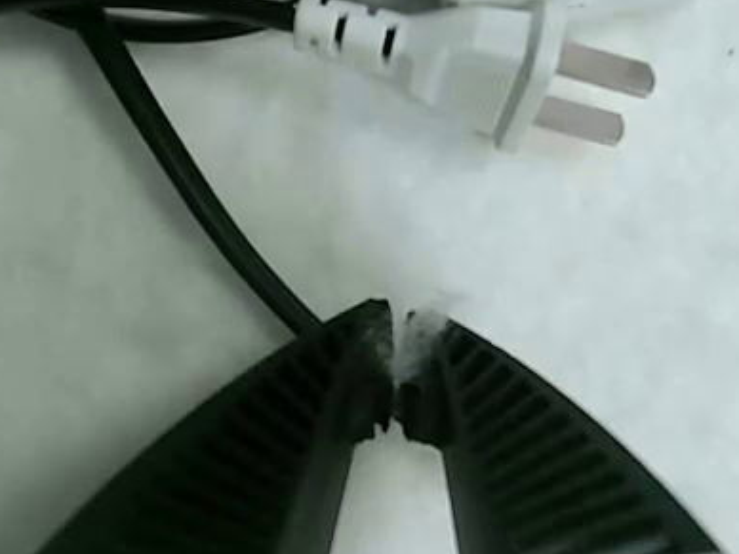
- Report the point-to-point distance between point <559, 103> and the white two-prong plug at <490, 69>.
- 0.017 m.
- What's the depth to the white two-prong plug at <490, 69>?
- 0.125 m.
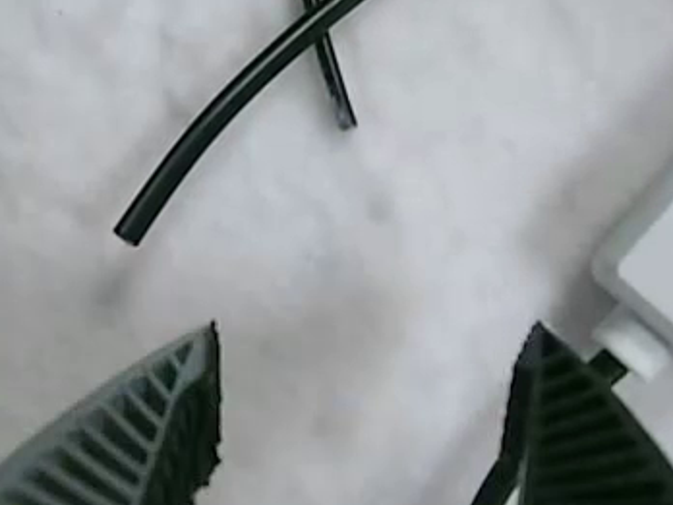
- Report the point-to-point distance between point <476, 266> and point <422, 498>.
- 0.041 m.
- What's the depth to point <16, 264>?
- 0.169 m.
